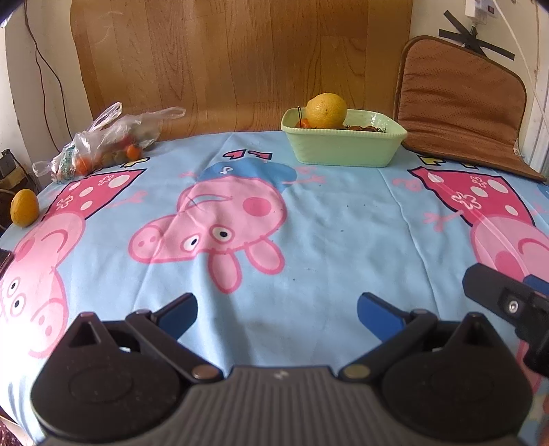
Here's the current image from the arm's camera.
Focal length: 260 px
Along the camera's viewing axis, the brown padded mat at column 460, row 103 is 40.0 centimeters out.
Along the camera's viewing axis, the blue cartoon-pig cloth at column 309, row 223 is 23.7 centimeters out.
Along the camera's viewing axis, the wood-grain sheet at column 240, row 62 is 41.8 centimeters out.
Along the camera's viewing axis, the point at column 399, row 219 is 23.5 centimeters out.
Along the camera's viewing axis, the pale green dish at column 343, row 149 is 30.6 centimeters out.
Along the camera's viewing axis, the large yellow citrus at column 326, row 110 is 32.5 centimeters out.
